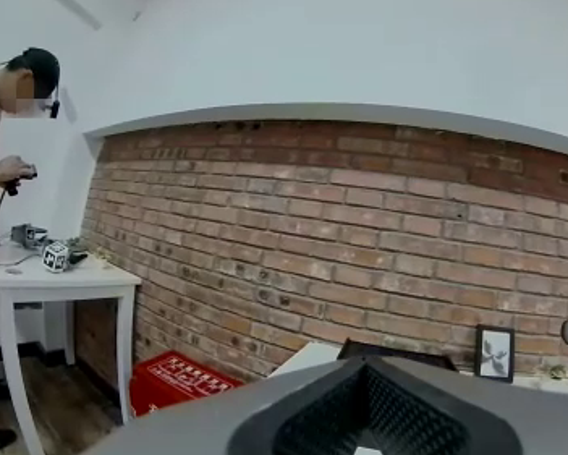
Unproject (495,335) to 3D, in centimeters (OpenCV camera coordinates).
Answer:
(53.1, 29.5, 44.4)

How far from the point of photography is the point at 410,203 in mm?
622

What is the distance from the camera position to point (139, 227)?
3.647 feet

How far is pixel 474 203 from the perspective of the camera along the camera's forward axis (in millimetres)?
537

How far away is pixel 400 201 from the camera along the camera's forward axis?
635 mm

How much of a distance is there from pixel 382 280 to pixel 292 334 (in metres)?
0.320

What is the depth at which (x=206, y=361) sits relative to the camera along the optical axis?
84.8 cm

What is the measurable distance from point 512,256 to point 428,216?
271 mm

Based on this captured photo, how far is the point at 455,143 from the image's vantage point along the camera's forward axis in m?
0.582

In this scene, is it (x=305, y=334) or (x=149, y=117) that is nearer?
(x=305, y=334)

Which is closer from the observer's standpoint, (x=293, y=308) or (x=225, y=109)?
(x=293, y=308)

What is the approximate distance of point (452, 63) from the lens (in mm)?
490

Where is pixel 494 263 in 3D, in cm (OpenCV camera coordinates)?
(55.4, 9.9, 49.0)

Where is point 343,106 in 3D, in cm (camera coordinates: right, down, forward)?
(15.1, -33.9, 62.3)

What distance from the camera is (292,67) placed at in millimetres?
712

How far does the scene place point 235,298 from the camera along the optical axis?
82.4 cm

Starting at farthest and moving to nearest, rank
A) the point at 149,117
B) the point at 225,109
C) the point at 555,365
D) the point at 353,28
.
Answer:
1. the point at 149,117
2. the point at 225,109
3. the point at 353,28
4. the point at 555,365

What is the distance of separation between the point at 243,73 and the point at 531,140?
93.7 centimetres

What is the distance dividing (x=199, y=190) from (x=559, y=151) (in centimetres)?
123.6

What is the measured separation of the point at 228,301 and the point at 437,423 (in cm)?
83.7

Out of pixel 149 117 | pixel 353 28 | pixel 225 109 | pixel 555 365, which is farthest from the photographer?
pixel 149 117

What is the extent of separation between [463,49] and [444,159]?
34.3 cm

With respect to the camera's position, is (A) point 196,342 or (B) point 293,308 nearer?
(B) point 293,308
